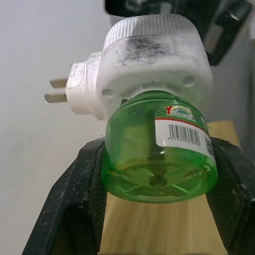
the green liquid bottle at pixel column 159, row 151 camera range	6.0 cm.
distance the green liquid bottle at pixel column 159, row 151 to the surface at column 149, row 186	1.8 cm.
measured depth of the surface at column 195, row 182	7.0 cm.
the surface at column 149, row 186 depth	7.2 cm.
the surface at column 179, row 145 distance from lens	6.2 cm.
